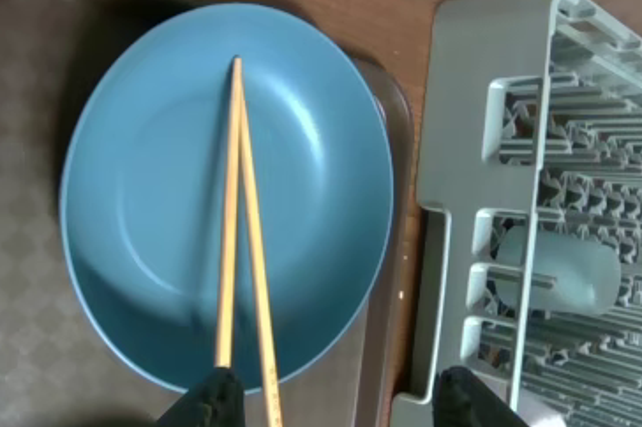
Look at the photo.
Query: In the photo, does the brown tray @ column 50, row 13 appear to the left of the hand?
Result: Yep
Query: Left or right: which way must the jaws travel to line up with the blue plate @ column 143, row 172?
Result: Left, that's it.
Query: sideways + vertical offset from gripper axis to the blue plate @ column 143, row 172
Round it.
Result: It's 10 centimetres left and 5 centimetres down in the gripper's frame.
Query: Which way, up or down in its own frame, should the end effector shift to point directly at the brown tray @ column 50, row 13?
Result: In the gripper frame, the vertical direction toward the brown tray @ column 50, row 13 is up.
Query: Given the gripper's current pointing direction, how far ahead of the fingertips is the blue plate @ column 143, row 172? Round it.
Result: It's 20 centimetres.
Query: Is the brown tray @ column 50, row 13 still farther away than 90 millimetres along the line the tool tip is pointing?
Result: Yep
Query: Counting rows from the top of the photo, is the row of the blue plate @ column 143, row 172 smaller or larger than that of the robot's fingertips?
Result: The row number is smaller for the blue plate @ column 143, row 172.
